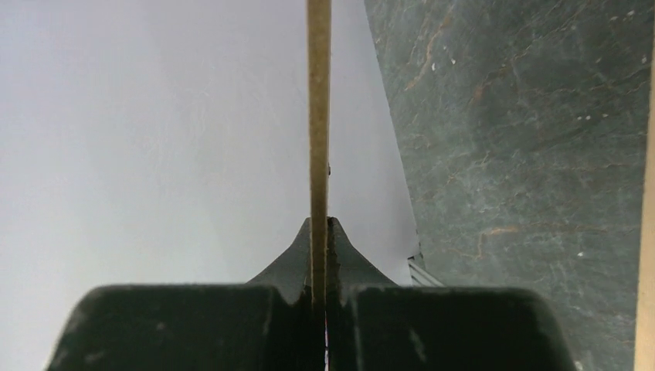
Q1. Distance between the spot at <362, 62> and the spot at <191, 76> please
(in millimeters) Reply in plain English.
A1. approx 344 millimeters

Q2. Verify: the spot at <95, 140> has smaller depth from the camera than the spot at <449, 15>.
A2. no

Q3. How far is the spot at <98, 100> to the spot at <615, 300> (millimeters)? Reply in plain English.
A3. Straight line: 799 millimeters.

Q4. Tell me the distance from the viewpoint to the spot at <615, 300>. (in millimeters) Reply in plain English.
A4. Close to 293 millimeters.

